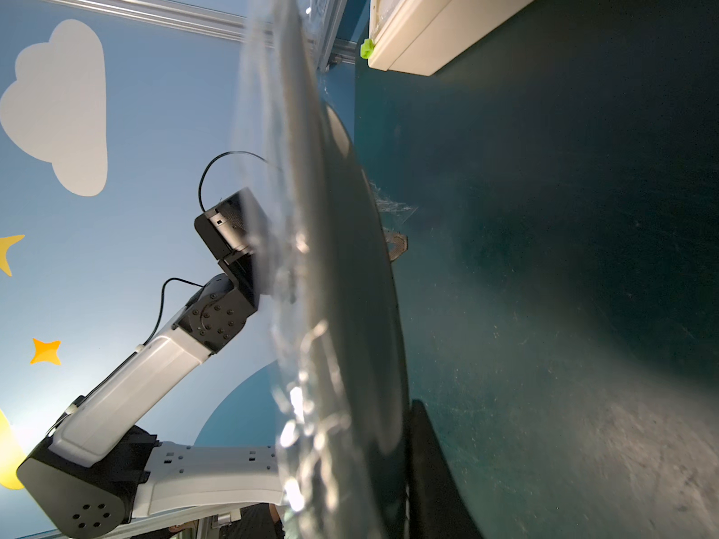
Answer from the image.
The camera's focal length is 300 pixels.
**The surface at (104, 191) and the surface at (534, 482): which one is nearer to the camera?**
The surface at (534, 482).

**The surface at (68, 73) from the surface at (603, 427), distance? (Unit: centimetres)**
98.0 cm.

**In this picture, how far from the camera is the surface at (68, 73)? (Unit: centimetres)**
64.5 cm.

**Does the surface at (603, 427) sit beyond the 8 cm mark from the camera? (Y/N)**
Y.

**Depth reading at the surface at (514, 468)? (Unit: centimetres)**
22.7 cm.

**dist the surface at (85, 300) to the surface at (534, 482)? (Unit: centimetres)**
87.1 cm.

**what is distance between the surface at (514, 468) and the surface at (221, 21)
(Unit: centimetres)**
90.0 cm.

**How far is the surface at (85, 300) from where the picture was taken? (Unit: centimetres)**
70.1 cm.

